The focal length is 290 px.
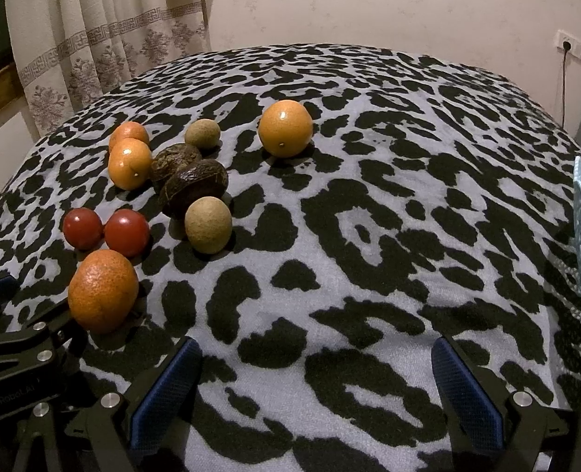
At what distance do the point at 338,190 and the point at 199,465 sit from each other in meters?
0.156

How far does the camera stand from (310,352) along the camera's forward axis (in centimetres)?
10.5

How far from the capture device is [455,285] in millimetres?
117

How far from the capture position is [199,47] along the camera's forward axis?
3.377 ft

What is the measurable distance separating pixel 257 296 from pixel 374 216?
0.076m

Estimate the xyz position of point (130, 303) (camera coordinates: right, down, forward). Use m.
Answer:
(-0.074, 0.029, 0.115)

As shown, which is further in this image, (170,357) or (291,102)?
(291,102)

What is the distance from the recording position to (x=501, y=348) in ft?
0.304

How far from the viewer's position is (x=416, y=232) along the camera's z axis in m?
0.140

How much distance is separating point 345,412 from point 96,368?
11.5cm

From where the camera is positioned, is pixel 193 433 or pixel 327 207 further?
pixel 327 207

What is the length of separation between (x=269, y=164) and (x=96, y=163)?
0.188 meters

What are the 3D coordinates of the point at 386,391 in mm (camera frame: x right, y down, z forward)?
(36, 59, 92)

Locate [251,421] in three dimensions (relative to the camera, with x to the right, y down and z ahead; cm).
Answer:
(-1.6, 6.9, 9.0)

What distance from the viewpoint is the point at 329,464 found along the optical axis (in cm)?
7.6

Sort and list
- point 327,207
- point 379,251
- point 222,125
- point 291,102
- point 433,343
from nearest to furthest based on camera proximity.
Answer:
point 433,343, point 379,251, point 327,207, point 291,102, point 222,125

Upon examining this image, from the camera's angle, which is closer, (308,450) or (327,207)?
(308,450)

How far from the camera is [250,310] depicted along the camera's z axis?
120mm

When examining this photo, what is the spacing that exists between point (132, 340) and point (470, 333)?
154 mm

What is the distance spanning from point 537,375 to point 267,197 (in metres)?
0.174

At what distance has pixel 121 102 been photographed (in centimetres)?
33.7

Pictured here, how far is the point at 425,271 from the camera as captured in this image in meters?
0.124

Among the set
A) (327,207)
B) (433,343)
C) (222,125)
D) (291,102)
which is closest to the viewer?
(433,343)
